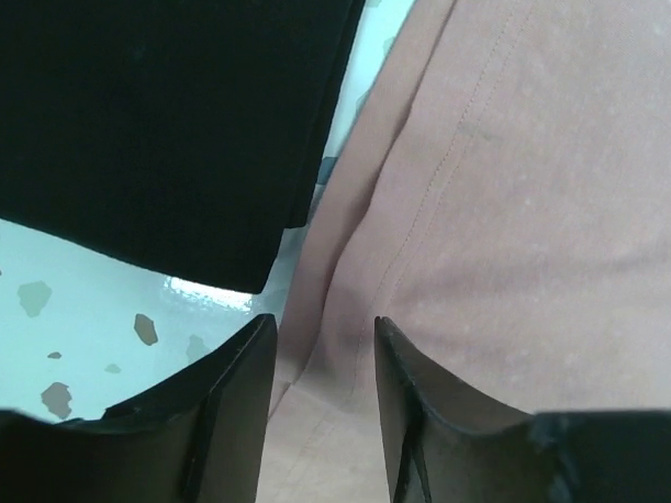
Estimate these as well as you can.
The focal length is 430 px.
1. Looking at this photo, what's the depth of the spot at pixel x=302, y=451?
Approx. 7 in
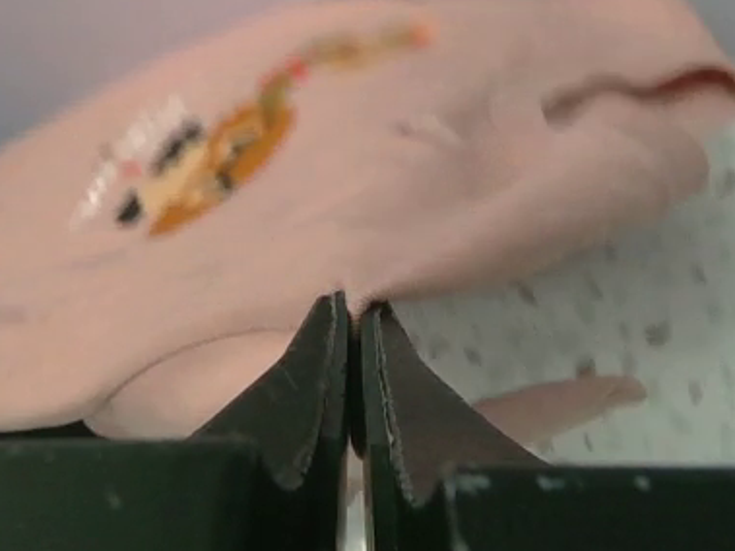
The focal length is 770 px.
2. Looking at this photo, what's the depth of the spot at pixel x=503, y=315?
Approx. 24 in
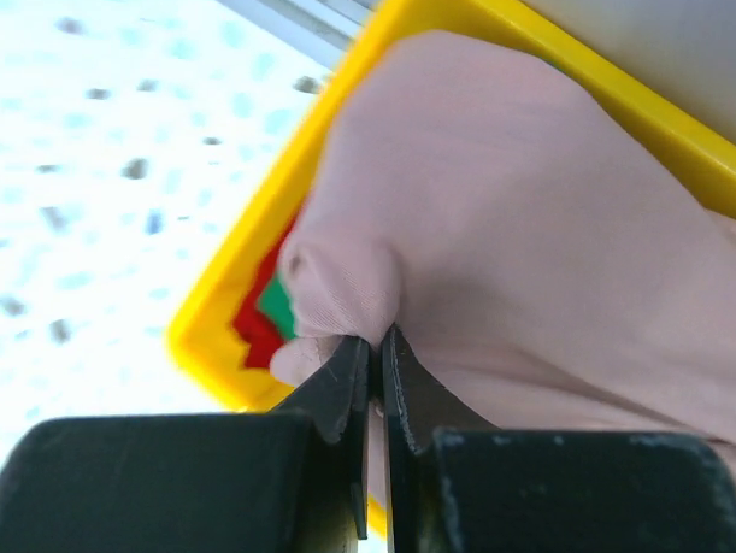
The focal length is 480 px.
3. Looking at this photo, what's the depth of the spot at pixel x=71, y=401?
Approx. 14 in
